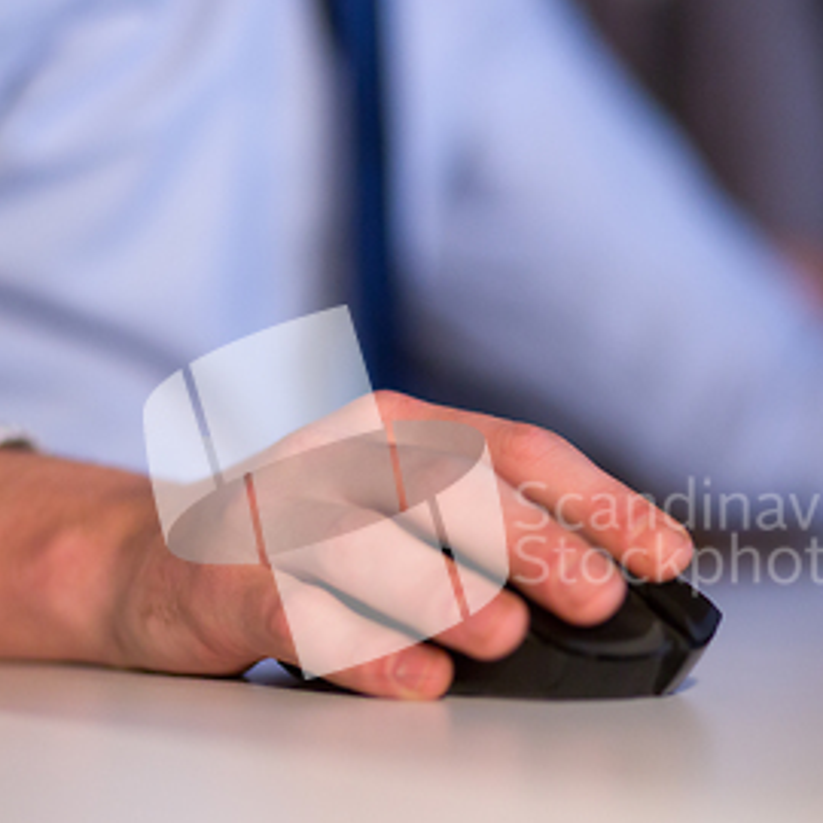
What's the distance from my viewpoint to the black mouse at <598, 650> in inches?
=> ~13.8in
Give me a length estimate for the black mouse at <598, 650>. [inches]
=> ~3.9in
